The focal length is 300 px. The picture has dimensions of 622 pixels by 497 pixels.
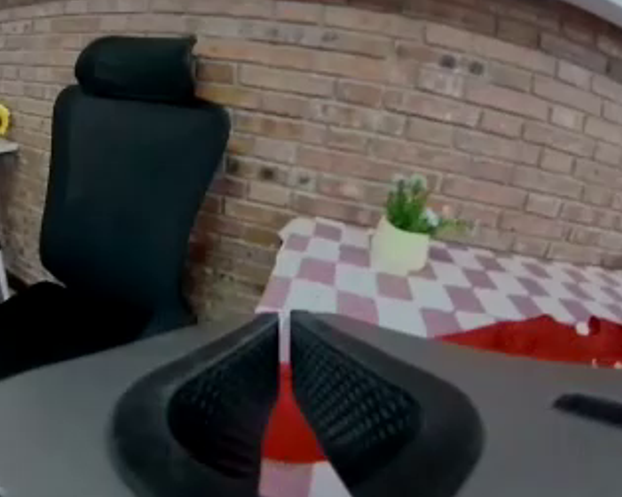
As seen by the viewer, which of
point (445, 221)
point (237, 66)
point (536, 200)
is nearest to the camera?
point (445, 221)

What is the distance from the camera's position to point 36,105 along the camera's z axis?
70.2 centimetres

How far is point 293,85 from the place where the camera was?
629mm

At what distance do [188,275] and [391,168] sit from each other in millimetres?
668

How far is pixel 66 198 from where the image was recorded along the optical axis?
2.026 feet

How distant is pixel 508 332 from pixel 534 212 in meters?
0.466

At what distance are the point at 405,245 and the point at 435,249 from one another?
18.1 cm

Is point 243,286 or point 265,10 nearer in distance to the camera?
point 265,10

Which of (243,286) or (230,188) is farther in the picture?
(243,286)

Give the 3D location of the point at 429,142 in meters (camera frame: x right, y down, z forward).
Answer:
(0.289, -0.241, 0.660)

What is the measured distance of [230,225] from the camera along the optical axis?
804 mm

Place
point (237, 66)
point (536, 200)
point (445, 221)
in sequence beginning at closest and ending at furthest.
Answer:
point (445, 221)
point (237, 66)
point (536, 200)

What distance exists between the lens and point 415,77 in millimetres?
596

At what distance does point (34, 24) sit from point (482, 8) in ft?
4.587

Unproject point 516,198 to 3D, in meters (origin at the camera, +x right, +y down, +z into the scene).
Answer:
(0.535, -0.105, 0.696)

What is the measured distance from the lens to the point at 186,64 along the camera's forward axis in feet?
1.677

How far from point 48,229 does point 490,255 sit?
1166 mm

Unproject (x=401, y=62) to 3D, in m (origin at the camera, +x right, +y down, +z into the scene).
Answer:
(0.220, -0.417, 0.583)

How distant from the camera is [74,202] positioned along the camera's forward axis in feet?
2.032

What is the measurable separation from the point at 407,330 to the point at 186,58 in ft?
2.155

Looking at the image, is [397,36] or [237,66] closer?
[397,36]

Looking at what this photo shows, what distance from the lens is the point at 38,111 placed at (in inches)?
27.98

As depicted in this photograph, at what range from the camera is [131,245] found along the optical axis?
0.640m
